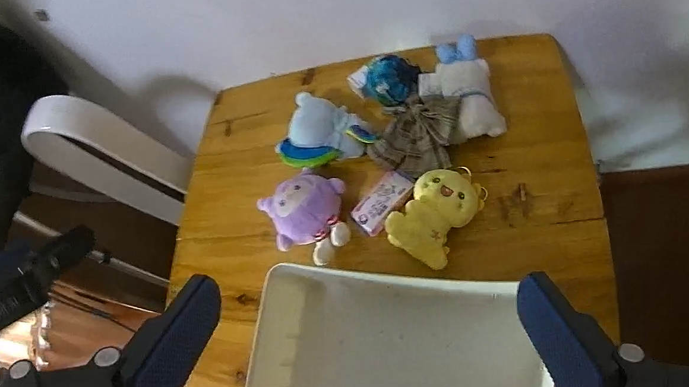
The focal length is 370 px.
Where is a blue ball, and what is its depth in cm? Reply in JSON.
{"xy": [392, 76], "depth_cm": 52.8}
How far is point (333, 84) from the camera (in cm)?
61.1
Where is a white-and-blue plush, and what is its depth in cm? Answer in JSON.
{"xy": [468, 100], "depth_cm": 45.5}
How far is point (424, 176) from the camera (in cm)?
44.1
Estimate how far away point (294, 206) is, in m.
0.469
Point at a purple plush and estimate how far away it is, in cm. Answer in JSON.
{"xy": [302, 206], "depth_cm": 46.8}
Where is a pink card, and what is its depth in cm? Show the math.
Pixel: (382, 200)
Edges: (360, 228), (402, 176)
Size in the image = sqrt((402 - 360)^2 + (228 - 176)^2) = 67 px
Real size: about 8.8 cm
Distance = focal length * real size / size in the image = 370 * 8.8 / 67 = 48.6 cm
